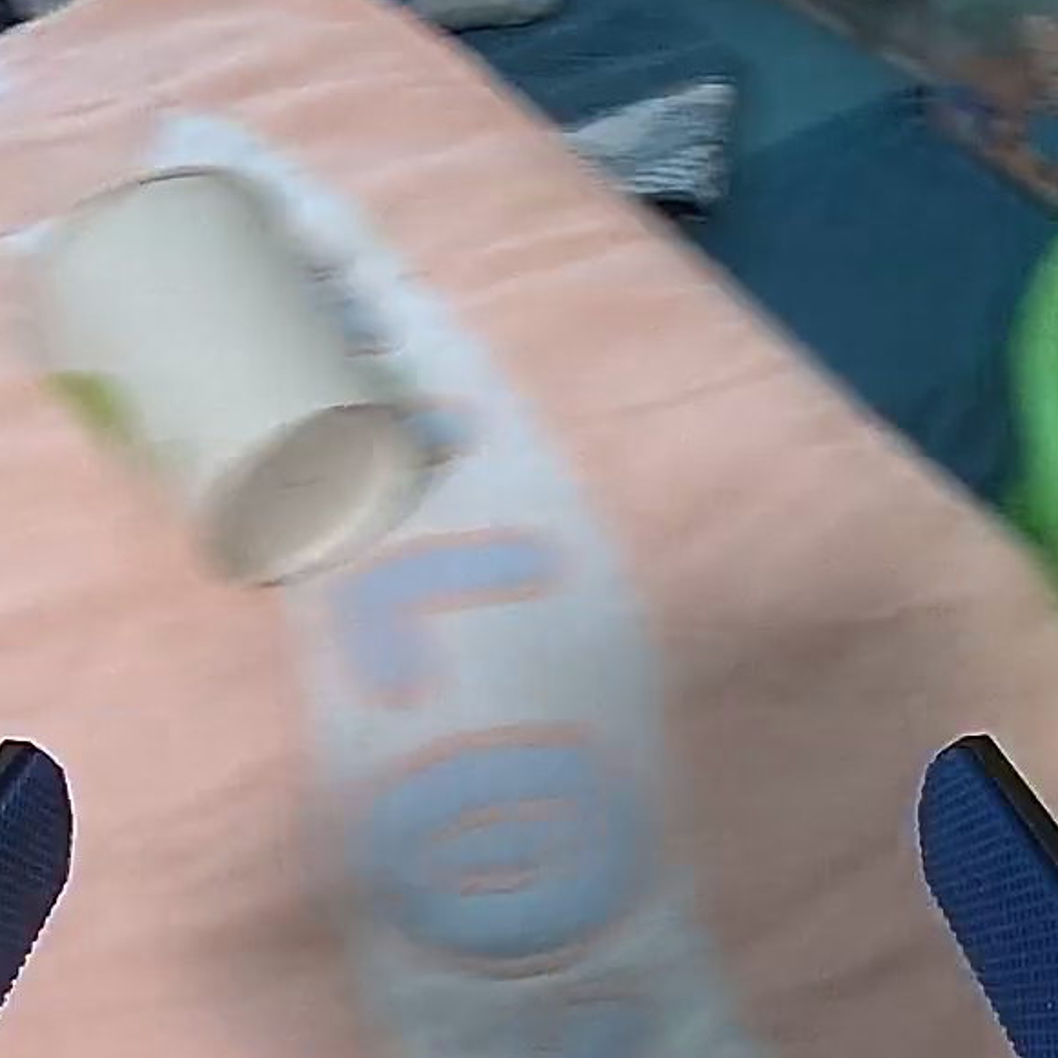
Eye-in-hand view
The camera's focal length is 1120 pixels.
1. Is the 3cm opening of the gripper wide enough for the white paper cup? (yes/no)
no
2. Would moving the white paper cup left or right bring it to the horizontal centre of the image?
right
